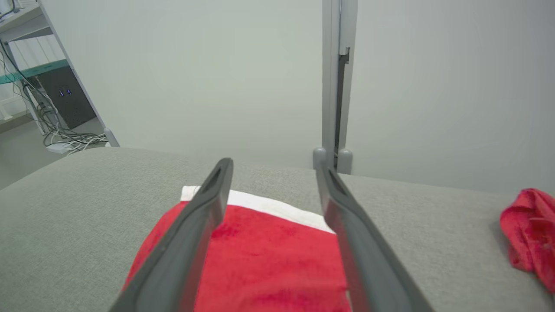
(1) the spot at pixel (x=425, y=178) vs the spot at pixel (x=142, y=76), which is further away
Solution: spot at pixel (x=142, y=76)
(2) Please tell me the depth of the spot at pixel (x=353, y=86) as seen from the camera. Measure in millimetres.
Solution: 511
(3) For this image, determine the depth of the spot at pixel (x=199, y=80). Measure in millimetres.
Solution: 654
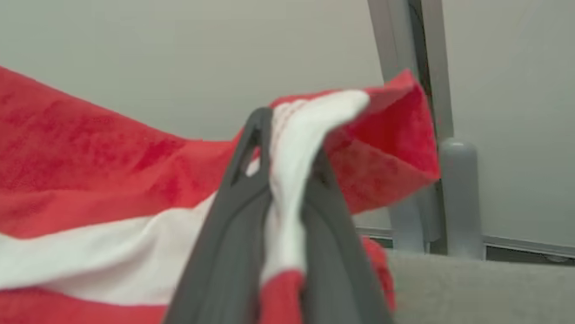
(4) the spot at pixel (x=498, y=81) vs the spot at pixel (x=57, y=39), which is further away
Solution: spot at pixel (x=57, y=39)
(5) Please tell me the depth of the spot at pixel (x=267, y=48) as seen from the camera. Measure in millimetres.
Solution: 480
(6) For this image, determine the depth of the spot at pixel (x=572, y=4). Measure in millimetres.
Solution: 356
